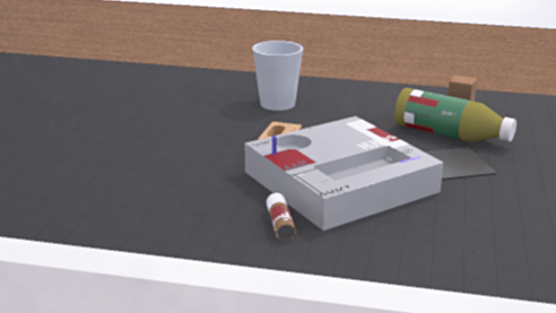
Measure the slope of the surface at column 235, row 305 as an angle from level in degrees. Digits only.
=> 90
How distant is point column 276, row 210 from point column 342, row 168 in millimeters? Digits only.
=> 123
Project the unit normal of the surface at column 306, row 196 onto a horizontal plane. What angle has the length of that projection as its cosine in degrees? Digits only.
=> 0
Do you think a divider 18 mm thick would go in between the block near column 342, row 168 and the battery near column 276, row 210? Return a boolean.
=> false
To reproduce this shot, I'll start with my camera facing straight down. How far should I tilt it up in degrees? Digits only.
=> 65
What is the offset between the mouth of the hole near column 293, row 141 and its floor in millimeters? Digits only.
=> 13
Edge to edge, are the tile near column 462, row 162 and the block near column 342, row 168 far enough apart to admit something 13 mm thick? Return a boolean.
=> true
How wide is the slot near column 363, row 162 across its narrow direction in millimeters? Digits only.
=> 44
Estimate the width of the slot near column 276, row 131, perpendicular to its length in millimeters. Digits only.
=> 19
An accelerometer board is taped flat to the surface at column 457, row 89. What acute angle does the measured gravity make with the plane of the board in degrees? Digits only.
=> 0
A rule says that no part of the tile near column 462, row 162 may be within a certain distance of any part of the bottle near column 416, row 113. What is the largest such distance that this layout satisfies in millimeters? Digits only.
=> 13
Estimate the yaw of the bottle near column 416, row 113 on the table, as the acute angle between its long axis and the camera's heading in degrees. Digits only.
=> 57
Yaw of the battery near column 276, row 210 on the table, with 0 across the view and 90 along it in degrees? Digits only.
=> 81
